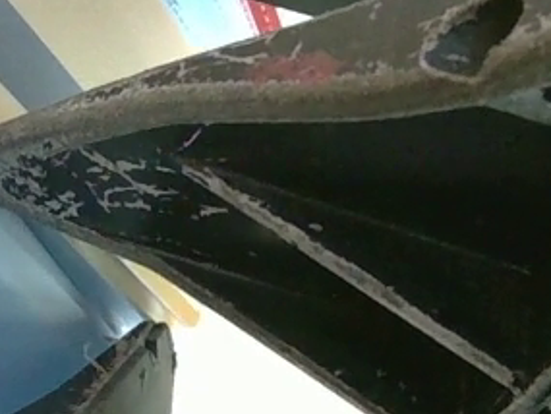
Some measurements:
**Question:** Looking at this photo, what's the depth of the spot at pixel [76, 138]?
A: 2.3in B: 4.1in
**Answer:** B

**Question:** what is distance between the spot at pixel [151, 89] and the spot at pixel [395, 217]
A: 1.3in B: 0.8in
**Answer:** A

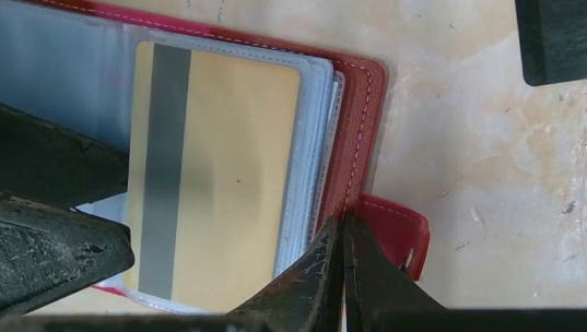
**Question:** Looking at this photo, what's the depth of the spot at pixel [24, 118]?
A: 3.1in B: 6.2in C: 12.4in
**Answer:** B

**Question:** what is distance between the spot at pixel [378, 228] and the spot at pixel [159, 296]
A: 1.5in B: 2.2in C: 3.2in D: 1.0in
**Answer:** C

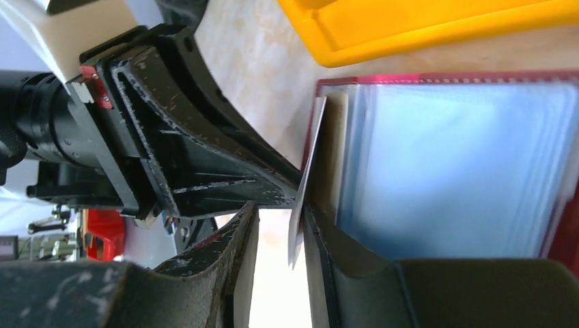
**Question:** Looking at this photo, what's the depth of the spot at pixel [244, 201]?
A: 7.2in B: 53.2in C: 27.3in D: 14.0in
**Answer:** A

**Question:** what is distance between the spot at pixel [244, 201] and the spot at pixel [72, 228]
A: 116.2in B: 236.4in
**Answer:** A

